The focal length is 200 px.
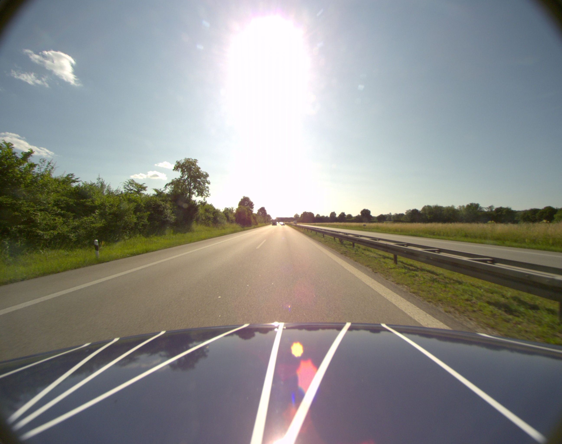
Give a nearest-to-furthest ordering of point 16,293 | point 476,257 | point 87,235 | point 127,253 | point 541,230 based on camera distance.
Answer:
1. point 16,293
2. point 476,257
3. point 127,253
4. point 87,235
5. point 541,230

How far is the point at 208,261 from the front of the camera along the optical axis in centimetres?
887

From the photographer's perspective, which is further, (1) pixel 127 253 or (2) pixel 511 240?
(2) pixel 511 240

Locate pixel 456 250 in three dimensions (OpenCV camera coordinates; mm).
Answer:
(10131, 1498, 11436)

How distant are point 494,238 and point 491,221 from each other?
10.4ft

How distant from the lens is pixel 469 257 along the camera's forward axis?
29.7ft

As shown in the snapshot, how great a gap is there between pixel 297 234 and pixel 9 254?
816 inches

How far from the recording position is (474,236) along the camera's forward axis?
66.9 ft

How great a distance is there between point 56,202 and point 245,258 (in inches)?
493

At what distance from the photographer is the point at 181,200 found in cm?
2627

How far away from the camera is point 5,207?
9212 mm

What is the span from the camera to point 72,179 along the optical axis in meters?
16.8

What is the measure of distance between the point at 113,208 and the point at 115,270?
11255 millimetres

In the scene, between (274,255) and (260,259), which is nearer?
(260,259)

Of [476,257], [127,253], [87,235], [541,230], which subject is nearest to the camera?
[476,257]

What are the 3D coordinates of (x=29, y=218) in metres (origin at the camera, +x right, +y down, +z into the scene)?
(-13.01, -0.29, 10.16)

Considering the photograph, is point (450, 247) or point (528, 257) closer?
point (528, 257)

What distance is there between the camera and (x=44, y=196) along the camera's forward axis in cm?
1122

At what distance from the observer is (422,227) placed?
2944cm

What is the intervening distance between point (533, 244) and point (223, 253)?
2315 centimetres

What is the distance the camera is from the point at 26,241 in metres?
9.49

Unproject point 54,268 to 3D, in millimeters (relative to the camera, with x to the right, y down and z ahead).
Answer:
(-8278, 1625, 7186)

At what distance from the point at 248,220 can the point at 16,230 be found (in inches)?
2731
